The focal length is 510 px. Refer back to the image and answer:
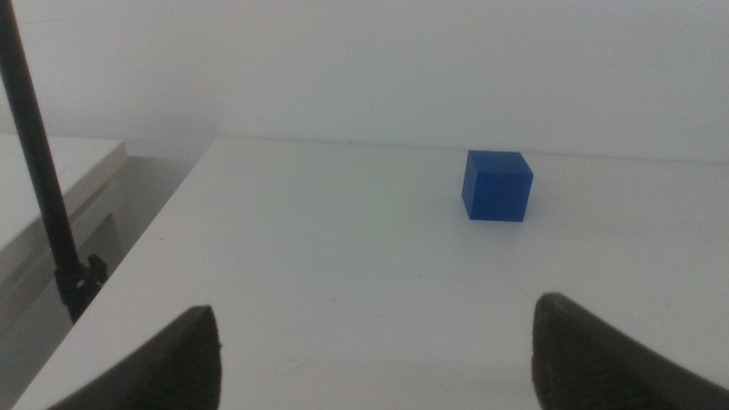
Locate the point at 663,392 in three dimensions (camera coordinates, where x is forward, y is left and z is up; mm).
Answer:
(75, -43, -27)

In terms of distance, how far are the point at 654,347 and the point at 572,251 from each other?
11.7cm

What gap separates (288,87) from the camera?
615 mm

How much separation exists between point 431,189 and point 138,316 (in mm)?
305

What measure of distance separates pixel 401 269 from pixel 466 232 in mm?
85

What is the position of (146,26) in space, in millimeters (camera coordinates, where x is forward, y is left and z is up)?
(590, 255, 206)

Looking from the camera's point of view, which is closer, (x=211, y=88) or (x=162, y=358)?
(x=162, y=358)

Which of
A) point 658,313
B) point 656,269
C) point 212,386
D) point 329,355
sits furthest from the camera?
point 656,269

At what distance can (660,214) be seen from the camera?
1.669 ft

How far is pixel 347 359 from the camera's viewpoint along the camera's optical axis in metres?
0.334

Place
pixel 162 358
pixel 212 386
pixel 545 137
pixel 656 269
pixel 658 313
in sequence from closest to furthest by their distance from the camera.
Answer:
pixel 162 358
pixel 212 386
pixel 658 313
pixel 656 269
pixel 545 137

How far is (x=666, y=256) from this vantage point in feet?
1.457

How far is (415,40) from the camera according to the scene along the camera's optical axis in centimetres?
57.7

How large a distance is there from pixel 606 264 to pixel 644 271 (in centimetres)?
2.9

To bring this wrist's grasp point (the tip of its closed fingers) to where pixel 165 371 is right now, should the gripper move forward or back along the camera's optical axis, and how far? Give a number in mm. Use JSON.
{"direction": "back", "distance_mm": 29}

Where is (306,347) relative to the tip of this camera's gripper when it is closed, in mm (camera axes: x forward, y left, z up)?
(223, 46, -64)

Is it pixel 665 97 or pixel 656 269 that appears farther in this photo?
pixel 665 97

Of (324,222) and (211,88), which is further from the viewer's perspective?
(211,88)

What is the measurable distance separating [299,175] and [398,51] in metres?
0.180

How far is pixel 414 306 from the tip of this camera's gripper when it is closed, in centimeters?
26.6

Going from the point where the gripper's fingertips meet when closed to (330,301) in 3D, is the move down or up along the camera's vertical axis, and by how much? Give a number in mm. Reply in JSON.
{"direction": "down", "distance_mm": 41}

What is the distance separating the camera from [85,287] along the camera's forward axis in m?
0.482

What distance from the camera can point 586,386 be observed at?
93 millimetres

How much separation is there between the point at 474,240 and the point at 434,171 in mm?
144

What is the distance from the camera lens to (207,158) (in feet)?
1.972

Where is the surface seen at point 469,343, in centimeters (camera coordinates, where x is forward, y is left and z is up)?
(34.9, -6.8, -9.2)

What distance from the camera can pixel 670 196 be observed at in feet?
1.784
